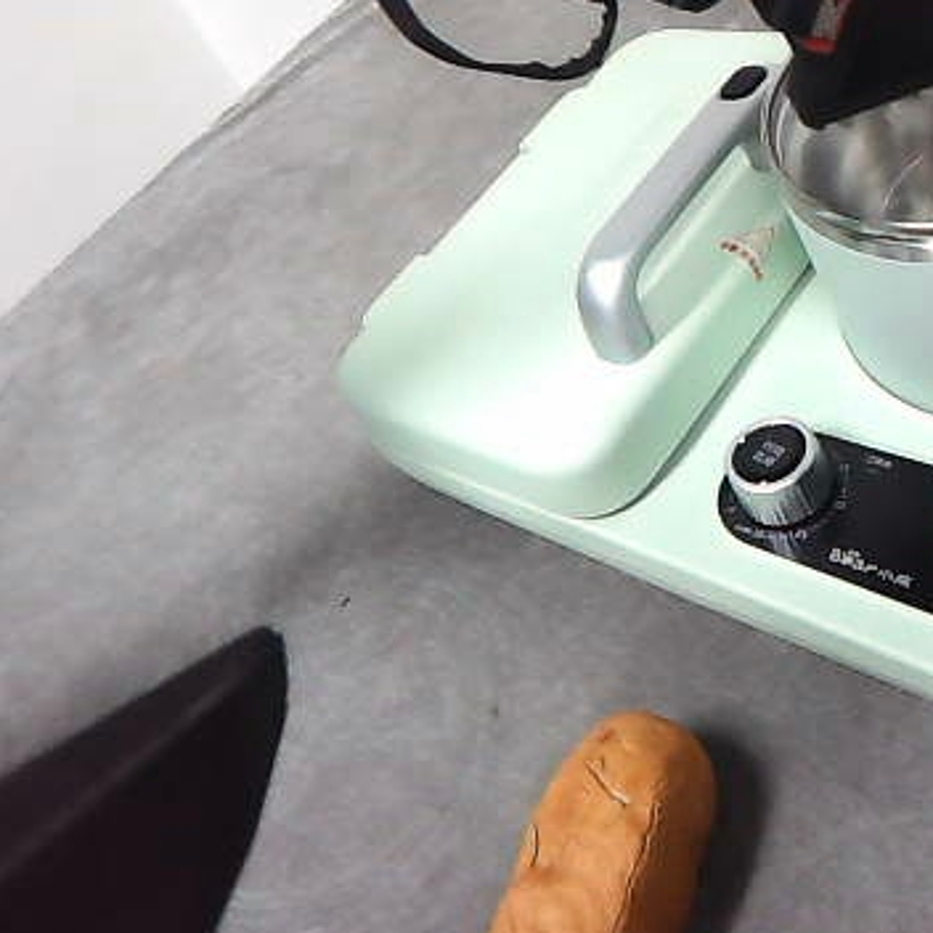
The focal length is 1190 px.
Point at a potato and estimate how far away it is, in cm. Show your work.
Location: (592, 910)
Edge pixels: (527, 833), (691, 892)
Span in pixels = √((691 − 527)² + (892 − 833)²) = 174 px
Physical span ≈ 5.6 cm
Distance from the camera = focal length × physical span / span in pixels = 1190 × 5.6 / 174 = 38.3 cm
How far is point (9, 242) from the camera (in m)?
1.432
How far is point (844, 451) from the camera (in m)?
0.421
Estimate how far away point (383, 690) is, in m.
0.506
